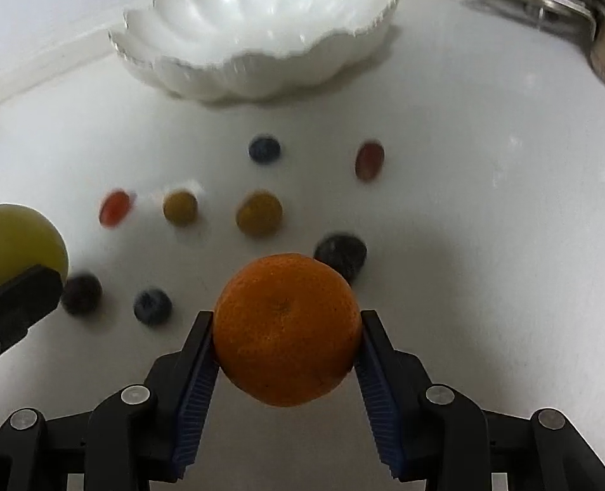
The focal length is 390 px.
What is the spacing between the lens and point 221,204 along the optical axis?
25.7 cm

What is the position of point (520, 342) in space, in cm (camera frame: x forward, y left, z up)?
(18.1, -11.6, -5.3)

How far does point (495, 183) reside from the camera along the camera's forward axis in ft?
0.80

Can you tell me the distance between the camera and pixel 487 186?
243 millimetres

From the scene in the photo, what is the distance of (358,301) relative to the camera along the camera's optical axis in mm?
207

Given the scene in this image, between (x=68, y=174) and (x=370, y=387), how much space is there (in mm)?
316

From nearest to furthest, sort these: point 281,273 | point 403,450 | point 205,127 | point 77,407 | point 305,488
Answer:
point 403,450 → point 281,273 → point 305,488 → point 77,407 → point 205,127

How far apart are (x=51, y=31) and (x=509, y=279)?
1.904ft

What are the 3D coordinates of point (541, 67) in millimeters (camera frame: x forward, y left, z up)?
(327, -257, 182)

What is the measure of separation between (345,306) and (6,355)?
237 millimetres

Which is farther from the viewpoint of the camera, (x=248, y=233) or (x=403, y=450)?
(x=248, y=233)

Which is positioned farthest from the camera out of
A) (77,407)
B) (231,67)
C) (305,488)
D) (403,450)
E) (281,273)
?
(231,67)

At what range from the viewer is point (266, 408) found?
7.01 inches

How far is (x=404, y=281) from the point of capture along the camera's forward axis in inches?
8.29

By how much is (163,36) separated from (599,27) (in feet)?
1.61

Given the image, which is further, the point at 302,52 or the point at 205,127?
the point at 205,127

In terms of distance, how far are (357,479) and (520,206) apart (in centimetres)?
19.2

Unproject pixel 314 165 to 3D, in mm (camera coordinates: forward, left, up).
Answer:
(269, -8, 56)

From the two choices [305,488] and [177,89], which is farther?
[177,89]

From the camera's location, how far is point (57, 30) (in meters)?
0.39

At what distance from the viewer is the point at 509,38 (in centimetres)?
36.5

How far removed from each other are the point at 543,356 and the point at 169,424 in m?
0.19

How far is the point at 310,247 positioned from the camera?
0.23 meters
